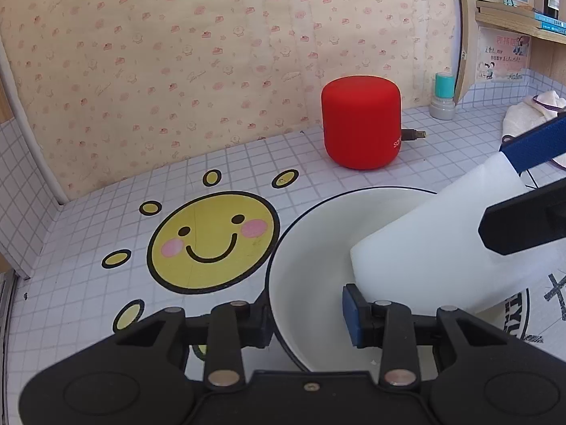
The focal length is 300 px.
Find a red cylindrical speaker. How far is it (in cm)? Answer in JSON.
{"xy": [360, 126], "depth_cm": 25.4}
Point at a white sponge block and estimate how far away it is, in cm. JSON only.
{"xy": [434, 246], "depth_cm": 11.7}
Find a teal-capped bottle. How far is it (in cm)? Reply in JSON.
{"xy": [443, 95], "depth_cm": 35.1}
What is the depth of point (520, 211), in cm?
8.0
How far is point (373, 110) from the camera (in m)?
0.244
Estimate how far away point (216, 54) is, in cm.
28.3
